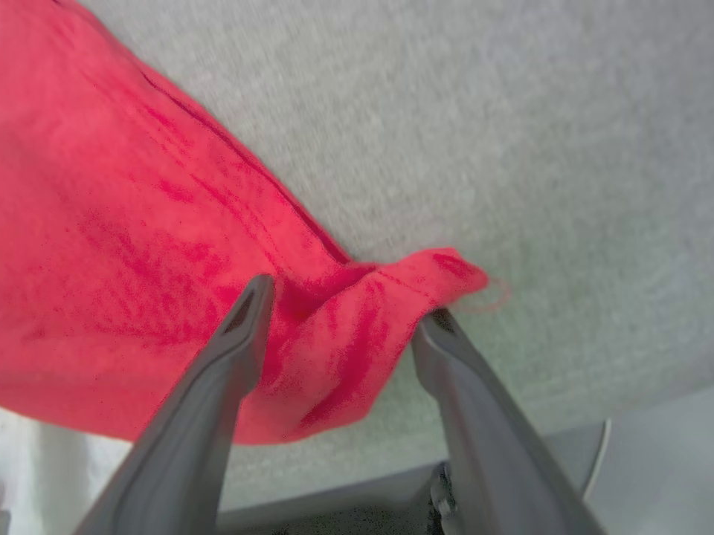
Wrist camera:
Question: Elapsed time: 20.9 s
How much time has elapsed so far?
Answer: The elapsed time is 20.9 seconds.

Question: Guess how far the point seen at [566, 148] is from the lens.
Answer: Close to 96 mm.

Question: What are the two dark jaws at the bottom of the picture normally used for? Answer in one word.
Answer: Gripping

Question: Work out how far the surface at [645, 318] is from the camera's viewpoint.
Answer: I'd estimate 95 mm.

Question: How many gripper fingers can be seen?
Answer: Two fingers.

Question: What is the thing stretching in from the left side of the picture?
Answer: It is a piece of red cloth.

